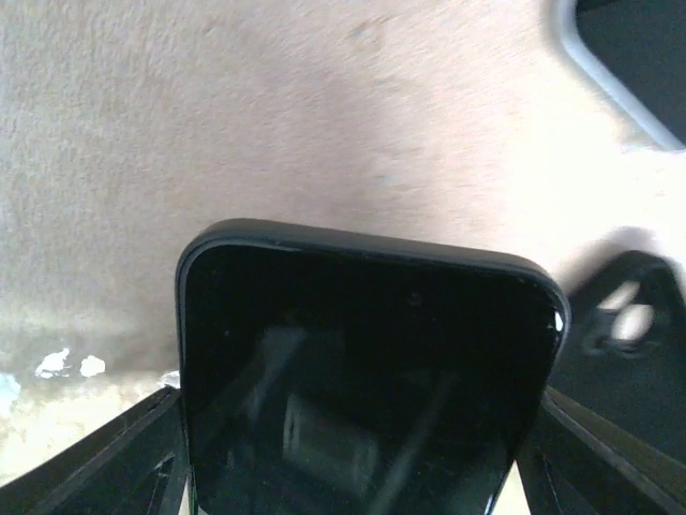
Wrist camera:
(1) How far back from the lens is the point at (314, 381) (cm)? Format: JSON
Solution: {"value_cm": 8.3}
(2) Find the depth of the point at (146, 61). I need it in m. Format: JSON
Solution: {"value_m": 0.088}
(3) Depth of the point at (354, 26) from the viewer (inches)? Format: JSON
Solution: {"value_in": 3.9}
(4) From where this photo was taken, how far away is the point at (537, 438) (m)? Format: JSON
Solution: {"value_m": 0.081}
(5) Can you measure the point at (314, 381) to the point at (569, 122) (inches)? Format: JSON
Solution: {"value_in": 4.1}
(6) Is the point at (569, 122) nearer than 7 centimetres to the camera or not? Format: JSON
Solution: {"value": false}
